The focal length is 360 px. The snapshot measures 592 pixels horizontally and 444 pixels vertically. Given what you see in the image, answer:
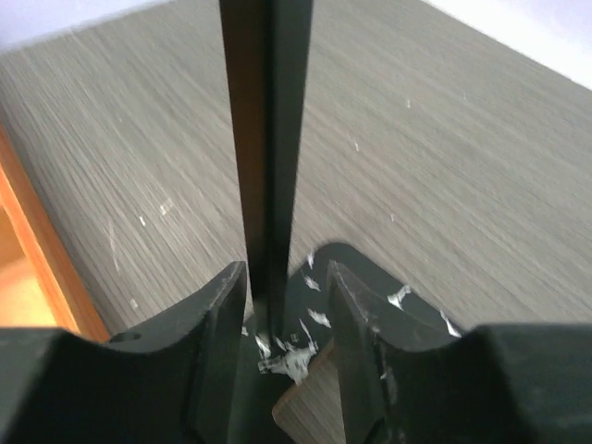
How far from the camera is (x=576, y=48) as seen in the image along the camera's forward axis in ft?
1.124

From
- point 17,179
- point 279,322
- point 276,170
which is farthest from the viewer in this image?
point 17,179

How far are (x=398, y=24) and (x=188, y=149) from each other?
0.267 metres

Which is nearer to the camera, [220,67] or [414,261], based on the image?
[414,261]

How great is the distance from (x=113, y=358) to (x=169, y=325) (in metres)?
0.041

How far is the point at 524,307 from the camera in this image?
20.9 cm

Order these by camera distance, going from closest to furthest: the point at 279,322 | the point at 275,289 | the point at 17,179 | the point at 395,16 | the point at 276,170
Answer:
1. the point at 276,170
2. the point at 275,289
3. the point at 279,322
4. the point at 17,179
5. the point at 395,16

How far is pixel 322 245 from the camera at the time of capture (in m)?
0.205

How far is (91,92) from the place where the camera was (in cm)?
29.9

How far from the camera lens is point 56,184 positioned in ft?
0.806

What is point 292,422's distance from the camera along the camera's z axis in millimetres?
173

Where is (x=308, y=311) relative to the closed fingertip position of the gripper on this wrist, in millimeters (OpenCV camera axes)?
(11, 25, 34)

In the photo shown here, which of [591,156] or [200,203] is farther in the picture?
[591,156]

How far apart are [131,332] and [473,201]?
240mm

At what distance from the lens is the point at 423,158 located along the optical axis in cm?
27.2

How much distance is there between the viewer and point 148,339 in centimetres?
6.9

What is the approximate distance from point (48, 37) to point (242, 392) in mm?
373

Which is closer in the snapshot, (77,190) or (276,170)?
(276,170)

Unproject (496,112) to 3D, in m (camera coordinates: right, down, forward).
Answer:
(0.173, -0.096, 0.304)

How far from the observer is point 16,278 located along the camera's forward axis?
203 mm

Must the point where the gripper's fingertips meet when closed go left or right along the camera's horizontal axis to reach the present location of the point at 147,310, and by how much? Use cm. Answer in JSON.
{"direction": "left", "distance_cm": 7.7}

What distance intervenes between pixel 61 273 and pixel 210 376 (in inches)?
5.44

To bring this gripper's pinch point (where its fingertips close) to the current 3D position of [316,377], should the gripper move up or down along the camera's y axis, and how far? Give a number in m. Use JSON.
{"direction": "down", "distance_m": 0.059}

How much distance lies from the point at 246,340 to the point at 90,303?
0.091 meters

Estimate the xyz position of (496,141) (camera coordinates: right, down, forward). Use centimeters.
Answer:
(16.2, -6.7, 28.5)

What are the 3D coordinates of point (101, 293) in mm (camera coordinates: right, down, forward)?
(-108, 38, 205)

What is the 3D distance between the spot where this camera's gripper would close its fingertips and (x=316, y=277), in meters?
0.048
